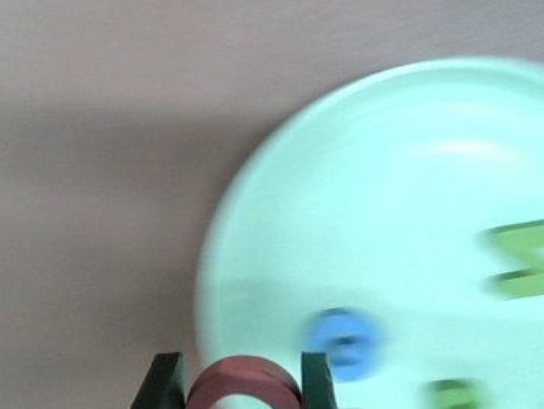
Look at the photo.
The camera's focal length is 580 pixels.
(1) depth from camera for pixel column 39, row 139
Use cm.
Solution: 25.4 centimetres
(2) 10 centimetres — is the blue letter seen at column 344, row 343 closer than that to the camera? Write 1 for yes and 0 for no.
Solution: 0
(3) Measure how far the blue letter seen at column 344, row 343 and pixel column 525, row 23 are from each other. Use cm.
Solution: 15.2 centimetres
(4) Estimate how far from the lens pixel column 24, row 299 is. Use cm.
Solution: 26.9 centimetres
(5) Work out how far pixel column 24, row 299 is from pixel column 361, row 164. Use cm.
Solution: 16.4 centimetres
(6) Give me the range from the camera to pixel column 525, row 23. Use cm.
Solution: 22.9 centimetres
(7) Measure pixel column 39, row 139 to pixel column 5, row 74, straight line. Use cm.
Solution: 3.1 centimetres
(8) depth from camera for pixel column 361, row 164
Use cm.
Solution: 24.2 centimetres
